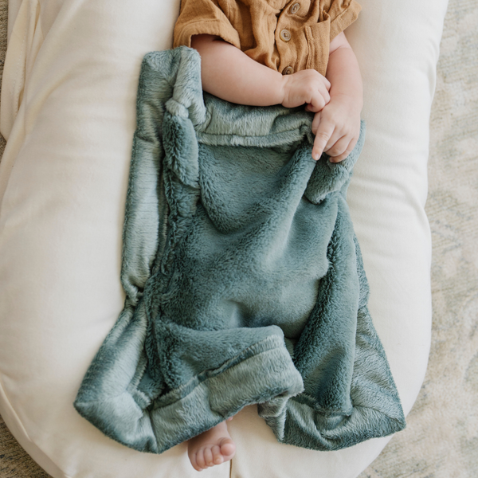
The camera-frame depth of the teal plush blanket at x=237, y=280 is 58.3 cm.
